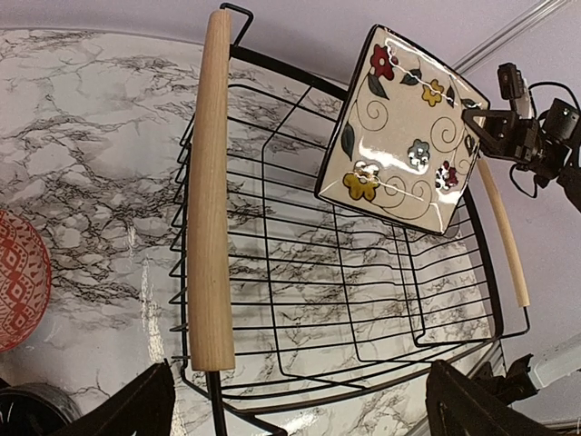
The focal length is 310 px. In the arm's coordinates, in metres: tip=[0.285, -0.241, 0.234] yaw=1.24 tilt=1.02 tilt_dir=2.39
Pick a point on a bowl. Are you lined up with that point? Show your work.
Bowl: pixel (34, 288)
Going straight down, the gripper lands at: (170, 365)
Gap right in the image ≈ -0.143 m
Gap up in the image ≈ 0.046 m
Image right, in the arm's axes = (cos(yaw), sin(yaw)) = (cos(1.24), sin(1.24)) = (0.325, 0.946)
Image up, in the arm's axes = (-sin(yaw), cos(yaw)) = (-0.946, 0.325)
Move = gap right * image right + gap up * image up = -0.143 * (0.325, 0.946) + 0.046 * (-0.946, 0.325) = (-0.090, -0.120) m
Goal = tip + move = (0.285, -0.241) + (-0.090, -0.120) = (0.195, -0.361) m
Length of the move = sqrt((-0.090)^2 + (-0.120)^2) = 0.150 m
Lined up (within 0.02 m)? 0.150 >= 0.02, so no
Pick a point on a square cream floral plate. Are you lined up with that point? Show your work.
Square cream floral plate: pixel (400, 158)
Going straight down, the gripper lands at: (170, 365)
Gap right in the image ≈ 0.199 m
Gap up in the image ≈ 0.230 m
Image right, in the arm's axes = (cos(yaw), sin(yaw)) = (cos(1.24), sin(1.24)) = (0.325, 0.946)
Image up, in the arm's axes = (-sin(yaw), cos(yaw)) = (-0.946, 0.325)
Move = gap right * image right + gap up * image up = 0.199 * (0.325, 0.946) + 0.230 * (-0.946, 0.325) = (-0.153, 0.263) m
Goal = tip + move = (0.285, -0.241) + (-0.153, 0.263) = (0.132, 0.022) m
Length of the move = sqrt((-0.153)^2 + 0.263^2) = 0.304 m
Lined up (within 0.02 m)? 0.304 >= 0.02, so no
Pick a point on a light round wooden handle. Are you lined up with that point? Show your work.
Light round wooden handle: pixel (515, 265)
Going straight down, the gripper lands at: (170, 365)
Gap right in the image ≈ 0.409 m
Gap up in the image ≈ 0.113 m
Image right, in the arm's axes = (cos(yaw), sin(yaw)) = (cos(1.24), sin(1.24)) = (0.325, 0.946)
Image up, in the arm's axes = (-sin(yaw), cos(yaw)) = (-0.946, 0.325)
Move = gap right * image right + gap up * image up = 0.409 * (0.325, 0.946) + 0.113 * (-0.946, 0.325) = (0.026, 0.424) m
Goal = tip + move = (0.285, -0.241) + (0.026, 0.424) = (0.311, 0.183) m
Length of the move = sqrt(0.026^2 + 0.424^2) = 0.425 m
Lined up (within 0.02 m)? 0.425 >= 0.02, so no
